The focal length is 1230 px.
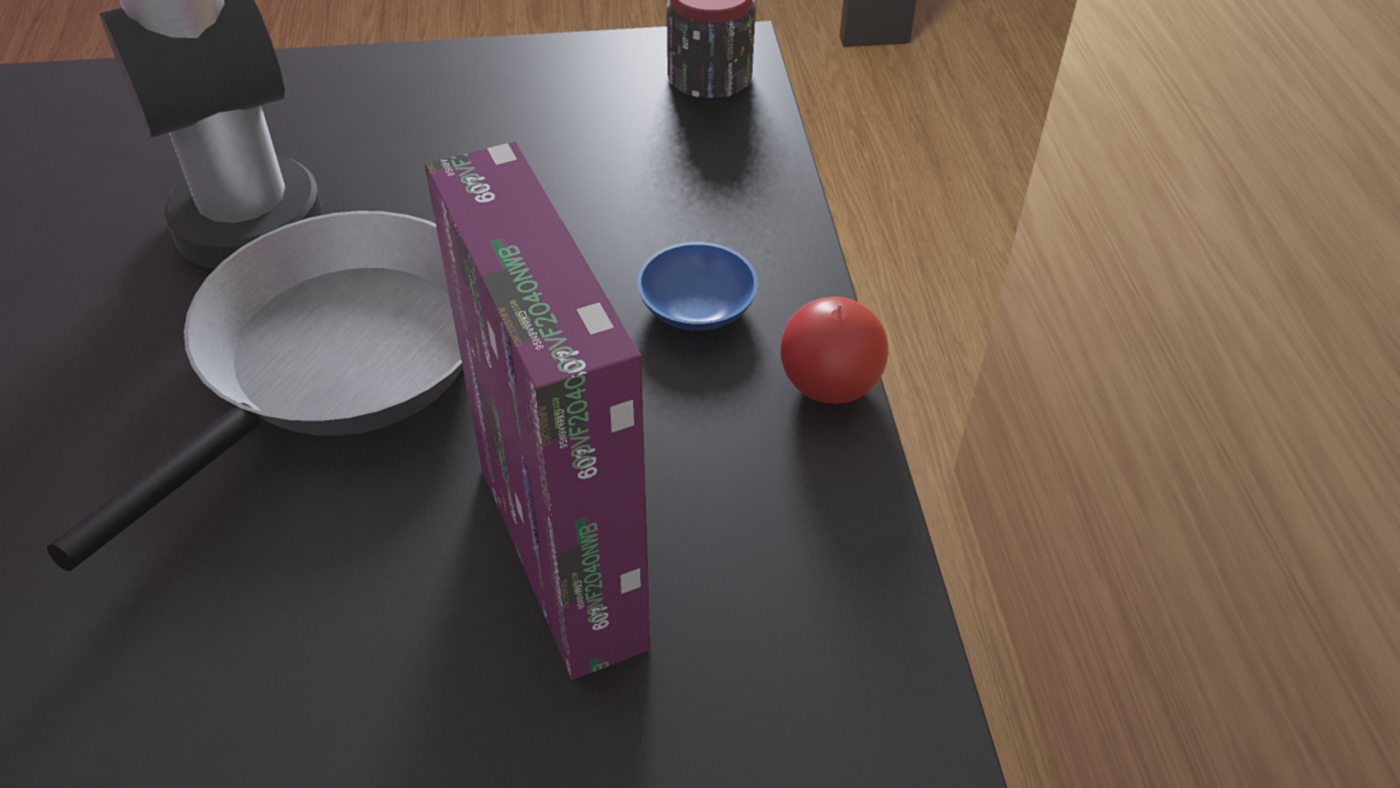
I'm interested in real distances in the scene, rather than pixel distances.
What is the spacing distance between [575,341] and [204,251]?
57.2 centimetres

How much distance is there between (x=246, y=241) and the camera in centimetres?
104.9

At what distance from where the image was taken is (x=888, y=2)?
2.807 m

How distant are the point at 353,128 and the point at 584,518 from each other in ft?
2.232

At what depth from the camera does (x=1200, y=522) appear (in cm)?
121.8

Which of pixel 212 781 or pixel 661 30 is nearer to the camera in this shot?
pixel 212 781

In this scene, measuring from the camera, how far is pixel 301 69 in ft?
4.211

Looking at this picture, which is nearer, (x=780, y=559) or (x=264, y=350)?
(x=780, y=559)

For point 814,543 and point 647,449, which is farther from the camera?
point 647,449

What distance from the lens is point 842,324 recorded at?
0.928 metres

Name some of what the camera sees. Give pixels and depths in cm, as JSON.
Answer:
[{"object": "pan", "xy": [304, 347], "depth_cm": 100.5}]

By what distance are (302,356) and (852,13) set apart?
2113 mm

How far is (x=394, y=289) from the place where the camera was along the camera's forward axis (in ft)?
3.456

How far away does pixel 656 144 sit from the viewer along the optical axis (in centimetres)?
120.4

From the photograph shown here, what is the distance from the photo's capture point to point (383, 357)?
0.999 metres

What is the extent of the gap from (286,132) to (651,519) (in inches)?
23.49

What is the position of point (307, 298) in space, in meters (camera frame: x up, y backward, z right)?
(0.081, -1.045, -0.333)

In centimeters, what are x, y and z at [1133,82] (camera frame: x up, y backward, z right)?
(32.5, -128.2, 45.2)
